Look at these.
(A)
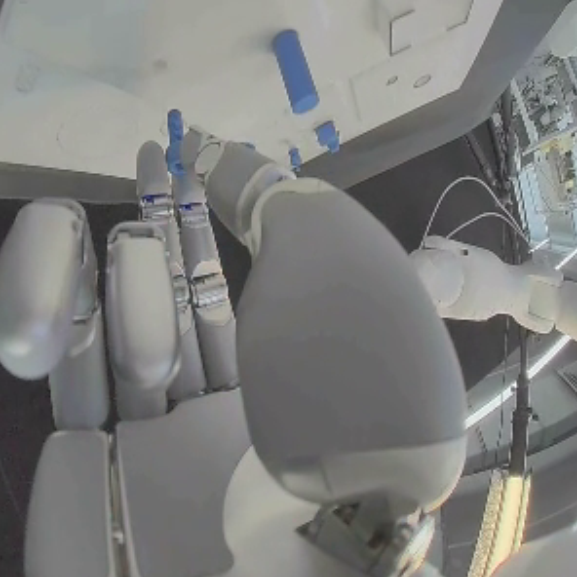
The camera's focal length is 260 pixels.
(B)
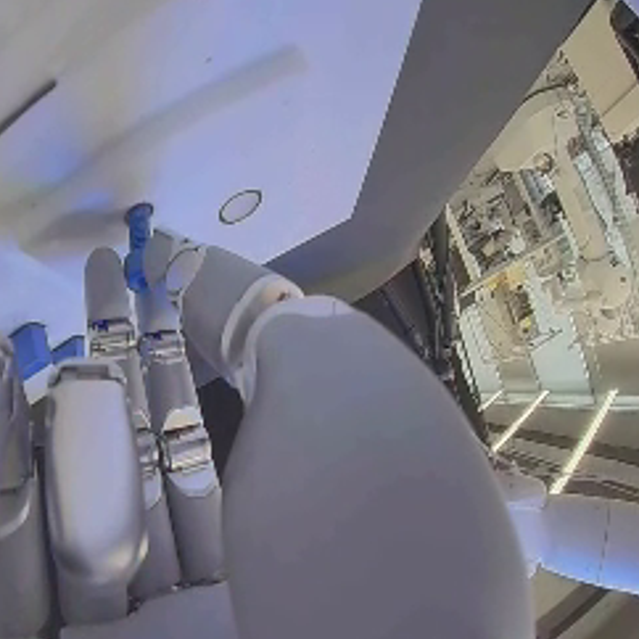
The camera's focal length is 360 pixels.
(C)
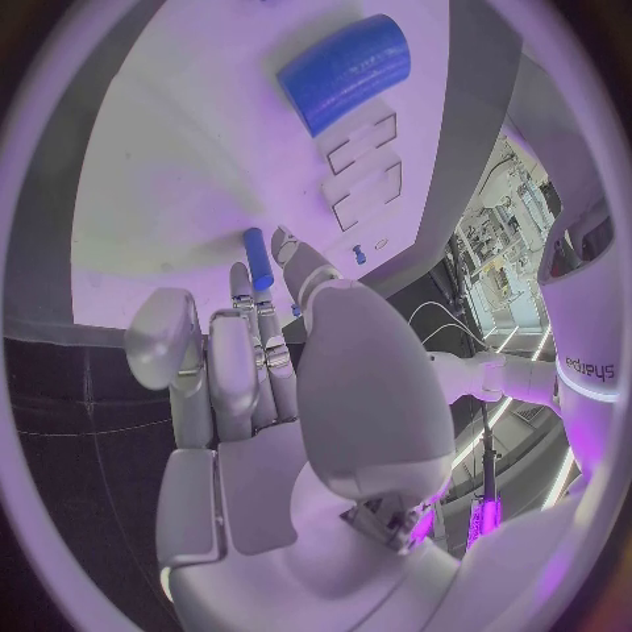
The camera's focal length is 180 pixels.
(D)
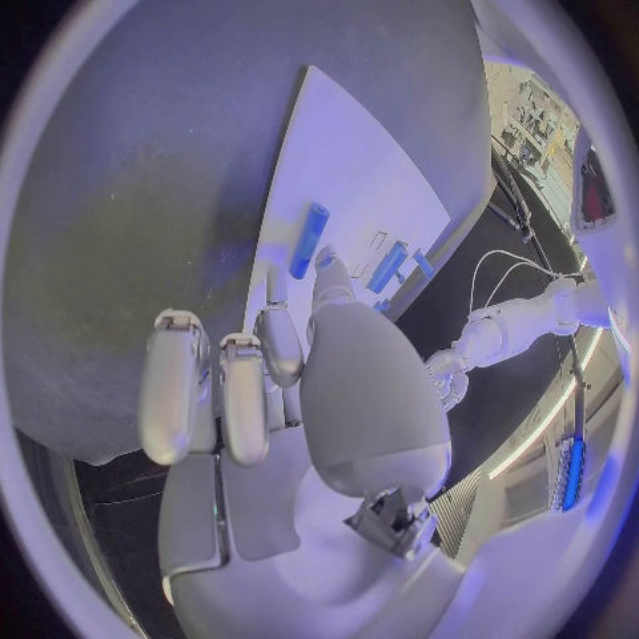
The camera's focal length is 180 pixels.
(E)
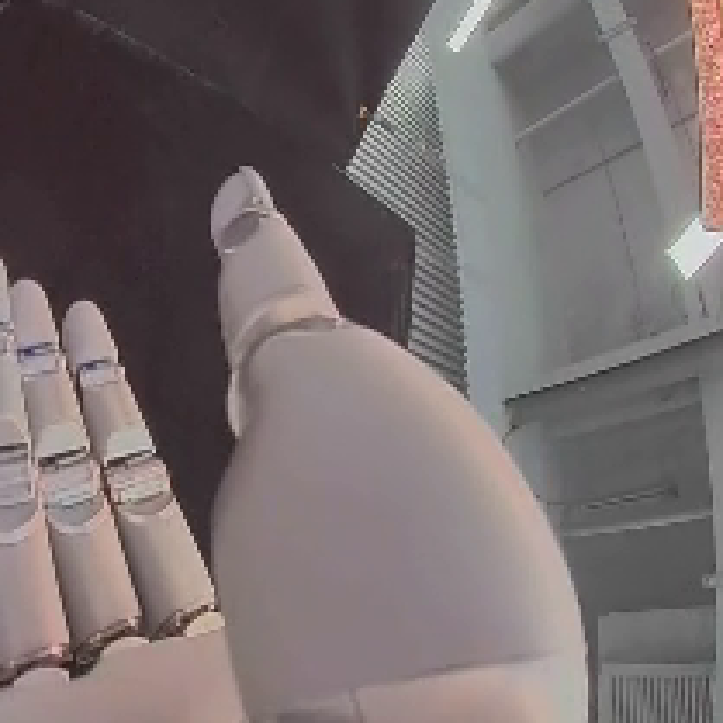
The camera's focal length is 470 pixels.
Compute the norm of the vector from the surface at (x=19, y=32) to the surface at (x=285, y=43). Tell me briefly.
They're about 0.618 meters apart.
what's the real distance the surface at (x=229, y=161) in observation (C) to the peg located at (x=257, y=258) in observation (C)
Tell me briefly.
That's roughly 0.059 meters.
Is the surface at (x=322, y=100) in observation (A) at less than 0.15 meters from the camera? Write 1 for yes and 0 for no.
0
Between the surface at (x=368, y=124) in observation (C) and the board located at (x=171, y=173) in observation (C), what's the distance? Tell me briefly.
I'd say 0.128 meters.
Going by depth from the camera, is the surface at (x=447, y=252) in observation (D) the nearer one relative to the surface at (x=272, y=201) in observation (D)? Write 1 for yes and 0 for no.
0
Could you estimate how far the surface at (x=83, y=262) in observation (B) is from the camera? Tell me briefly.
Roughly 0.129 meters.
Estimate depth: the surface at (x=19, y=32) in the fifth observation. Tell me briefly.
Approximately 0.625 meters.
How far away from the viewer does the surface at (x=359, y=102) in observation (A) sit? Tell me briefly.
Roughly 0.250 meters.
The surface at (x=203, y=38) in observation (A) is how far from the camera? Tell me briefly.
Estimated at 0.115 meters.
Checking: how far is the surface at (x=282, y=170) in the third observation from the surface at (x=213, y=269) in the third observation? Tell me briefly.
It's about 0.105 meters.
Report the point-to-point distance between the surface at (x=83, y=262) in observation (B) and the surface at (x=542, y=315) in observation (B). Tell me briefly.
Estimated: 4.340 meters.
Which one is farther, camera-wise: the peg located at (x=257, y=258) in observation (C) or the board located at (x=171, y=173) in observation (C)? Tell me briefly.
The peg is further.
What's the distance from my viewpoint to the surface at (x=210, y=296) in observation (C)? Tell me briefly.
It's about 0.198 meters away.
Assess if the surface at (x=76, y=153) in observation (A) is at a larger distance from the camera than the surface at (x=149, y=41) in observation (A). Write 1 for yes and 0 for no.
1
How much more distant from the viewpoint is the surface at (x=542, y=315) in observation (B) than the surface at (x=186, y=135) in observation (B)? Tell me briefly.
Just about 3.515 meters.
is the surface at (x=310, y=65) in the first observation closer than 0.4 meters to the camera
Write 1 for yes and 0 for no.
1
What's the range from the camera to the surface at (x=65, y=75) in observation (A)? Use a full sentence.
The camera is 0.088 meters from the surface at (x=65, y=75) in observation (A).
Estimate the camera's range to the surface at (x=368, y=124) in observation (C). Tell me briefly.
It's 0.089 meters away.
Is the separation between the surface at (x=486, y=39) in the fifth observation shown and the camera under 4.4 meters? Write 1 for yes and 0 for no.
1
